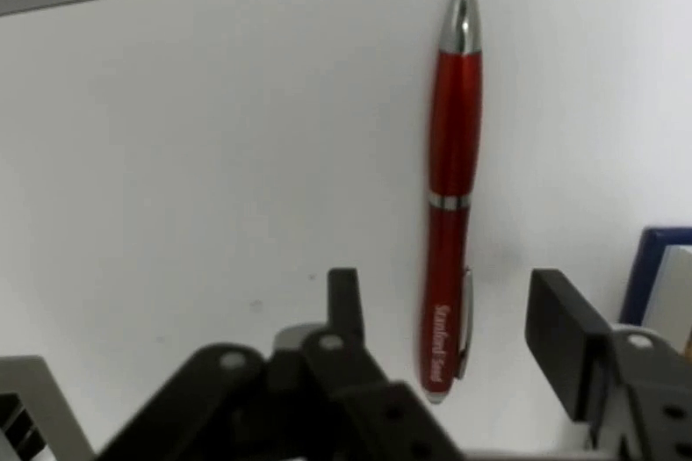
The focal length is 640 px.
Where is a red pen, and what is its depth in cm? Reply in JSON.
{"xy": [457, 126], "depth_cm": 16.5}
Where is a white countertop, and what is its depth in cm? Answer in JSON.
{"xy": [152, 183], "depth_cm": 19.0}
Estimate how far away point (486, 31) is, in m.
0.16
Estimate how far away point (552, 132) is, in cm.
16.9
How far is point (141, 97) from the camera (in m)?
0.18
